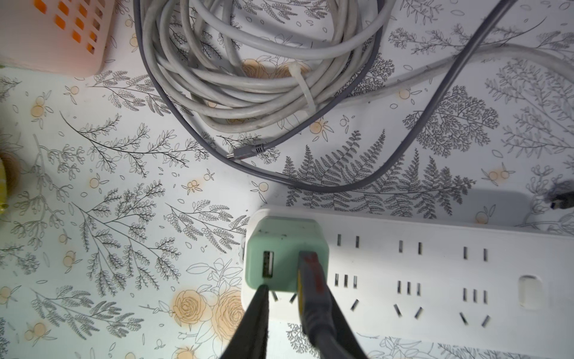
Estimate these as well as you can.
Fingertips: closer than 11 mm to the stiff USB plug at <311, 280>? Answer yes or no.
no
